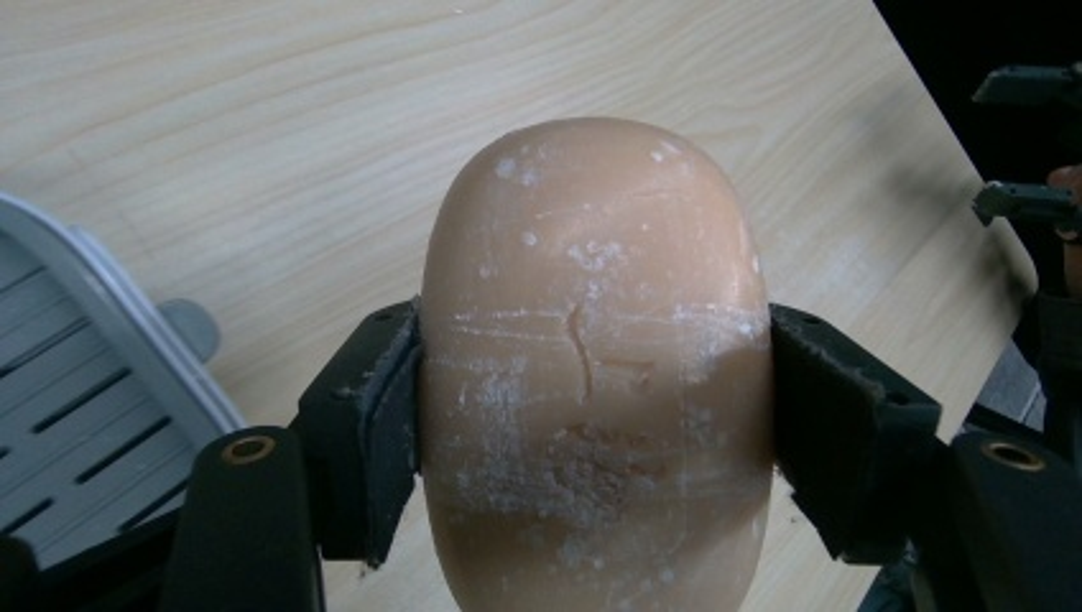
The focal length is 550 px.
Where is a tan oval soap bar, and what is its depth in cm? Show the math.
Location: (595, 314)
Edges: (424, 364), (769, 364)
Span in pixels = 769 − 424 = 345 px
Real span ≈ 5.2 cm
Distance = focal length × real span / span in pixels = 550 × 5.2 / 345 = 8.3 cm
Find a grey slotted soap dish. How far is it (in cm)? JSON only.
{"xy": [113, 404], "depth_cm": 16.3}
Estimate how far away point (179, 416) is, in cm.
16.8
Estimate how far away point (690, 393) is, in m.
0.079
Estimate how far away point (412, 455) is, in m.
0.085
